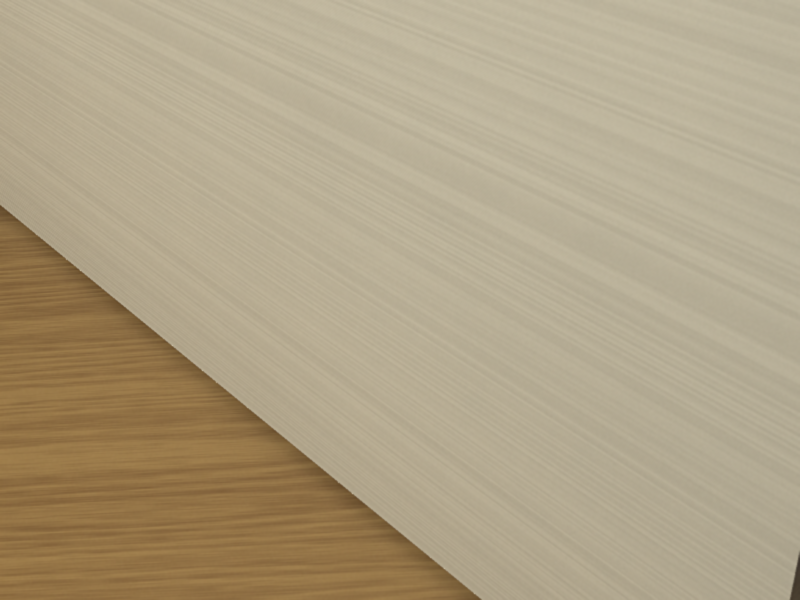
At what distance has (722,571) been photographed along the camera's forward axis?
0.163 m

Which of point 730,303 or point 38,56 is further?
point 38,56

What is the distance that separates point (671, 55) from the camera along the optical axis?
0.130m

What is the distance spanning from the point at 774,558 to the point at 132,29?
0.523ft

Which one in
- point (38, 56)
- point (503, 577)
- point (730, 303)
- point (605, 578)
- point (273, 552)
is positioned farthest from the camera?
point (38, 56)

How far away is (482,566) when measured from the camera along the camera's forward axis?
0.217m

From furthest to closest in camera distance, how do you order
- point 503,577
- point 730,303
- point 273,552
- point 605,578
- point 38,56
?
point 38,56 → point 273,552 → point 503,577 → point 605,578 → point 730,303

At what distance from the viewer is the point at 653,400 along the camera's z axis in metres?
0.158

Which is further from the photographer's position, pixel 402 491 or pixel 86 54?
pixel 86 54

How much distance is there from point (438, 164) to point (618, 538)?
64 millimetres

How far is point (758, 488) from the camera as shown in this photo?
0.149 meters

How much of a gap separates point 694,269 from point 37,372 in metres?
0.201

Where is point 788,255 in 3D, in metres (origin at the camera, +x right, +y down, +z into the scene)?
(0.044, -0.005, 0.129)

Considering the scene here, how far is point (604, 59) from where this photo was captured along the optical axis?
0.453 ft

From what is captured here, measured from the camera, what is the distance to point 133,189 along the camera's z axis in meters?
0.271

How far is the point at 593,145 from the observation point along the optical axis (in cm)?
14.6

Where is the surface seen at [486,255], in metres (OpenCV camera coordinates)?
(0.013, -0.007, 0.174)

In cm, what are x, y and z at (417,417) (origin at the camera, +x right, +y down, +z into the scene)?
(0.3, 2.2, 21.2)

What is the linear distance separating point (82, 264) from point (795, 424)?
0.231 meters

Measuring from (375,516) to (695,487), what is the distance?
100 millimetres

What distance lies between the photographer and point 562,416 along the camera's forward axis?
0.578 ft

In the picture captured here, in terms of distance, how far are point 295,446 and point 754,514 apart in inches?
5.14
